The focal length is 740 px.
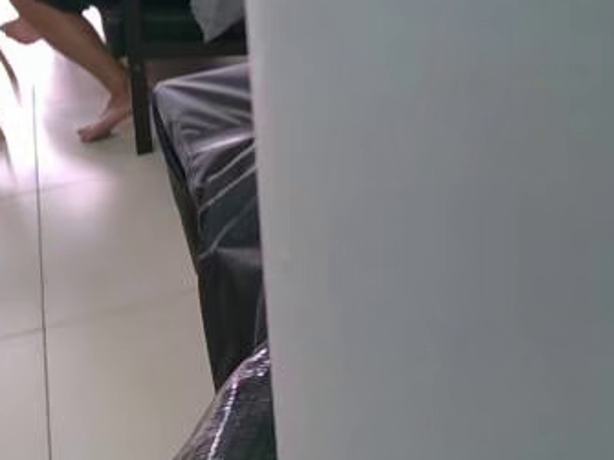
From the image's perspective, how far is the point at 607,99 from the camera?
0.163 feet

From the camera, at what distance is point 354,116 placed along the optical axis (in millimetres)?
57

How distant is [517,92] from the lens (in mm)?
51

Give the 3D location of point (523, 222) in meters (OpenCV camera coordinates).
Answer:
(0.016, -0.001, 0.053)

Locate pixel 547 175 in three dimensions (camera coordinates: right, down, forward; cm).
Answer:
(1.7, -0.4, 5.2)

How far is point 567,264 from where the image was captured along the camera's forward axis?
2.10 inches

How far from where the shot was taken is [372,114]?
0.056 meters

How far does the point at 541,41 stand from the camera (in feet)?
0.164

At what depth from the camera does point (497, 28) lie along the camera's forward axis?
2.00 inches

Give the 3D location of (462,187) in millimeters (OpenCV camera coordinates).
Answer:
(12, -3, 54)

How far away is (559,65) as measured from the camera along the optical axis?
5.0 cm

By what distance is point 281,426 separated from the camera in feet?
0.198
